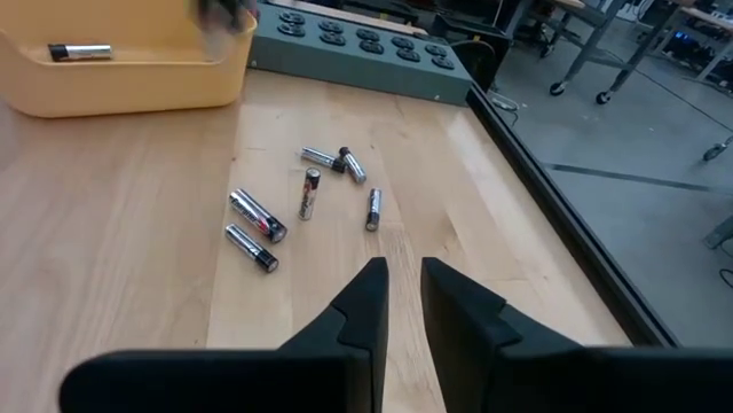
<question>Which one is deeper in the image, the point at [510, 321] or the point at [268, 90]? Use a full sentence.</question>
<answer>For the point at [268, 90] versus the point at [510, 321], the deeper object is the point at [268, 90].</answer>
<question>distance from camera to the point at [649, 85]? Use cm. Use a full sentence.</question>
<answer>From where the picture was taken, the point at [649, 85] is about 434.8 centimetres away.</answer>
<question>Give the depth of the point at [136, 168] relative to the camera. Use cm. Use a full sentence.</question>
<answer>Looking through the camera, the point at [136, 168] is about 27.9 centimetres away.</answer>
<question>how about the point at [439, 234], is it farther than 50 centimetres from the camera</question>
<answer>No</answer>
